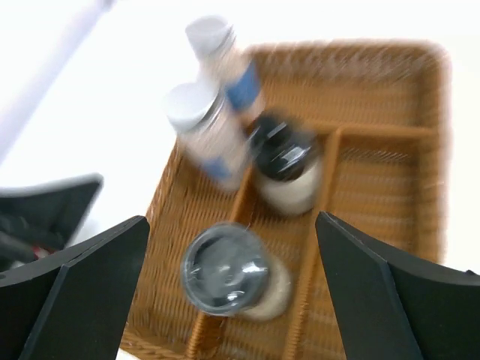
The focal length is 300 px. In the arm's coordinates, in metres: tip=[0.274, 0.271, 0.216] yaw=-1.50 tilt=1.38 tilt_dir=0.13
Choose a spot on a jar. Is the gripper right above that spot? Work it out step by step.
Jar: pixel (230, 277)
Where the gripper would land: (263, 253)
Offset right in the picture ≈ -0.024 m
Offset up in the picture ≈ -0.014 m
Picture right, in the arm's axes = (cos(yaw), sin(yaw)) = (cos(-1.50), sin(-1.50)) = (0.071, -0.997)
Picture up, in the arm's axes = (-sin(yaw), cos(yaw)) = (0.997, 0.071)
Move = offset right * picture right + offset up * picture up = -0.024 * (0.071, -0.997) + (-0.014) * (0.997, 0.071) = (-0.016, 0.023) m
Target = tip + move = (0.274, 0.271) + (-0.016, 0.023) = (0.258, 0.294) m
Distance to move = sqrt((-0.016)^2 + 0.023^2) = 0.028 m
Lined up (within 0.02 m)? 0.028 >= 0.02, so no
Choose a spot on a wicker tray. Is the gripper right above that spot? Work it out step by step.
Wicker tray: pixel (369, 97)
Where the gripper would land: (263, 253)
Offset right in the picture ≈ 0.121 m
Offset up in the picture ≈ 0.220 m
Picture right, in the arm's axes = (cos(yaw), sin(yaw)) = (cos(-1.50), sin(-1.50)) = (0.071, -0.997)
Picture up, in the arm's axes = (-sin(yaw), cos(yaw)) = (0.997, 0.071)
Move = offset right * picture right + offset up * picture up = 0.121 * (0.071, -0.997) + 0.220 * (0.997, 0.071) = (0.228, -0.105) m
Target = tip + move = (0.274, 0.271) + (0.228, -0.105) = (0.502, 0.166) m
Distance to move = sqrt(0.228^2 + (-0.105)^2) = 0.251 m
Lined up (within 0.02 m)? 0.251 >= 0.02, so no
